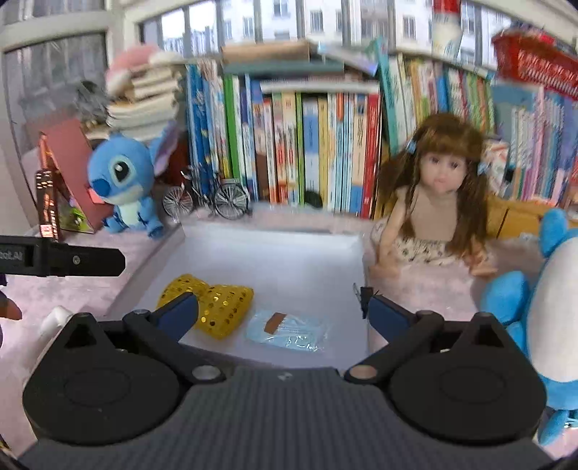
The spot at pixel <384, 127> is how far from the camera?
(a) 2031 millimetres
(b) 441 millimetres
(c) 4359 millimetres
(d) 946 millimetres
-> (b)
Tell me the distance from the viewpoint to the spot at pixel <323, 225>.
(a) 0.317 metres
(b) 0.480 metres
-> (b)
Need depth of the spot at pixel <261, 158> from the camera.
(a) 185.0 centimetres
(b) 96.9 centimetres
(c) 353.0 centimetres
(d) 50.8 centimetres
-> (d)
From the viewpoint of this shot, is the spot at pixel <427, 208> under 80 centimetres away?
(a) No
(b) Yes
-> (b)
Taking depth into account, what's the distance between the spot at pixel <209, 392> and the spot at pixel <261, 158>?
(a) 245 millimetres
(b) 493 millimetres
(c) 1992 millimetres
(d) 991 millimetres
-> (b)
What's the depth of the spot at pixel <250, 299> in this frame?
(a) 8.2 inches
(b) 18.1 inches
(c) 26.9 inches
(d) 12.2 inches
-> (d)
